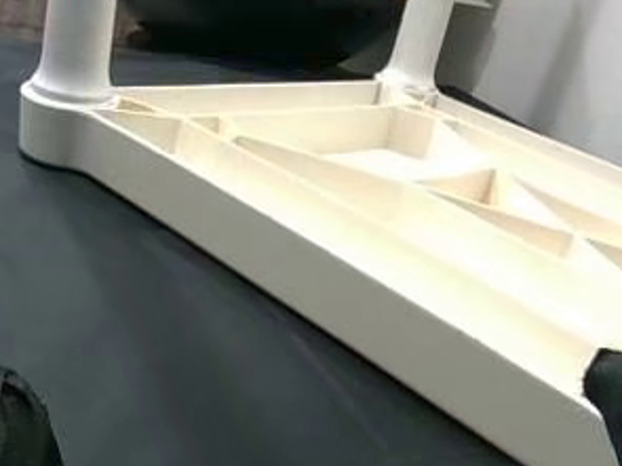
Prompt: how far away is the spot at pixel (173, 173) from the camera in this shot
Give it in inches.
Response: 15.8 in

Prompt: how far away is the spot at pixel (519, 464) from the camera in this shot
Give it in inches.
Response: 11.4 in

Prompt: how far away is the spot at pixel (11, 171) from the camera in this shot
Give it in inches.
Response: 16.5 in

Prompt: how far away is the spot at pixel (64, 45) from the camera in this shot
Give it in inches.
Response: 17.3 in

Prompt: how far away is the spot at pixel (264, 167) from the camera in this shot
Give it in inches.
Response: 17.0 in

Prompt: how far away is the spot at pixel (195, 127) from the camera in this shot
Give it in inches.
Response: 18.0 in

